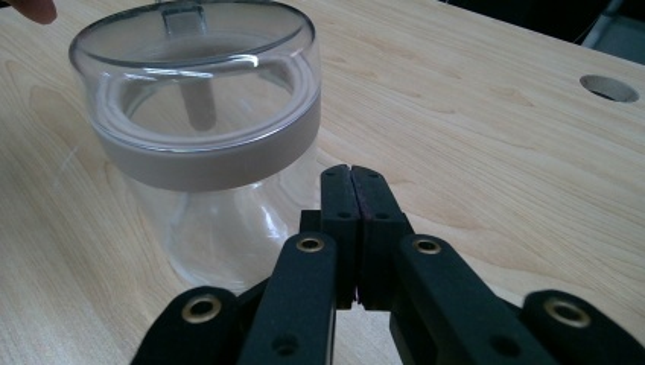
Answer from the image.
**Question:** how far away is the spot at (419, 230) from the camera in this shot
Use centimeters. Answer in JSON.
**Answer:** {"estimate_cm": 19.0}

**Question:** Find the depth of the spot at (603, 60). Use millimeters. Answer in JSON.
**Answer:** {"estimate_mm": 355}

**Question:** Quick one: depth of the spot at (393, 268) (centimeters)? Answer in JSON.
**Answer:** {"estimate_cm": 7.8}

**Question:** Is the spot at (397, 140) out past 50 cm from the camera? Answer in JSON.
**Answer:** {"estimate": false}

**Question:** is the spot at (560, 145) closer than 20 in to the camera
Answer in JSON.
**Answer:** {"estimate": true}

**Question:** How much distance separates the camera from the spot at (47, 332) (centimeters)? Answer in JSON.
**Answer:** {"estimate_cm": 14.3}

